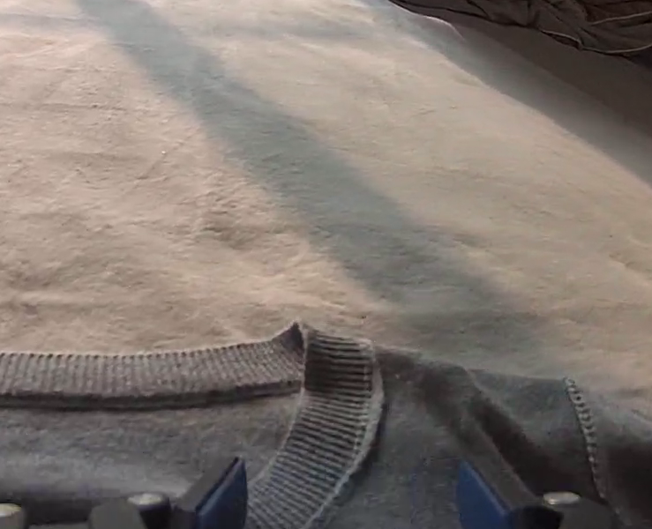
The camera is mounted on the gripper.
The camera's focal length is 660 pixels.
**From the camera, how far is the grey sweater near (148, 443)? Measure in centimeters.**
19.7 centimeters

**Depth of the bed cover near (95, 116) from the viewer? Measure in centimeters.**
35.6 centimeters

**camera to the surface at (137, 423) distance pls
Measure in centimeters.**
20.1 centimeters

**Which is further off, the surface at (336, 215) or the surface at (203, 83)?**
the surface at (203, 83)

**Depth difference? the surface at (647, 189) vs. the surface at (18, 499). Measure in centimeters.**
29.7 centimeters

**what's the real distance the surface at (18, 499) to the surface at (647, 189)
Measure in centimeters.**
46.4 centimeters

